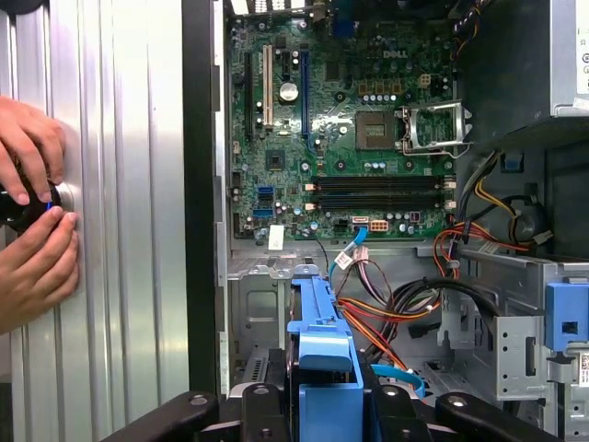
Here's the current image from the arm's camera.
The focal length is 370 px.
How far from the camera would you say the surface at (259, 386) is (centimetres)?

11.3 centimetres.

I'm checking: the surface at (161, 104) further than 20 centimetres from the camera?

Yep.

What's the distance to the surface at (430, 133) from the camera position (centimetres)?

39.7 centimetres.

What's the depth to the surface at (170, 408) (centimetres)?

10.0 centimetres.

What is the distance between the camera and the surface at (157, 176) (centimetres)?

42.0 centimetres.

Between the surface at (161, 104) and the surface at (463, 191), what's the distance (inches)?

14.0 inches.

